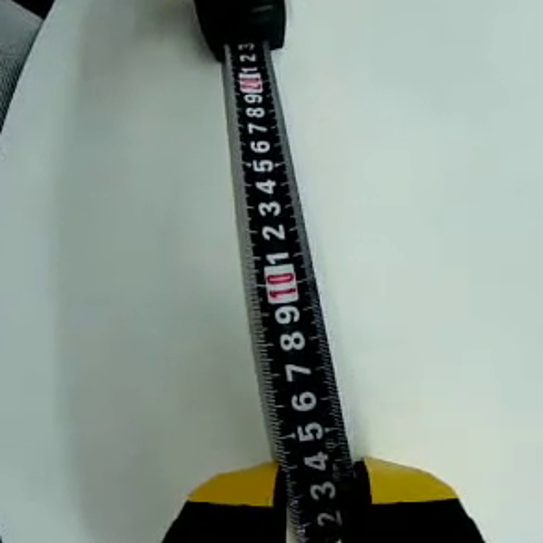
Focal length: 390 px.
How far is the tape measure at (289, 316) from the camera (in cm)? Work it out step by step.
Actual span ≈ 2.4 cm
Edges: (252, 324), (321, 310)
Span in pixels = sqrt((321 - 252)^2 + (324 - 310)^2) = 70 px
Distance = focal length * actual span / span in pixels = 390 * 2.4 / 70 = 13.4 cm
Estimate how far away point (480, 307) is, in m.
0.141
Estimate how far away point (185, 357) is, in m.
0.140
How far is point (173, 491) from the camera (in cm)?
12.5
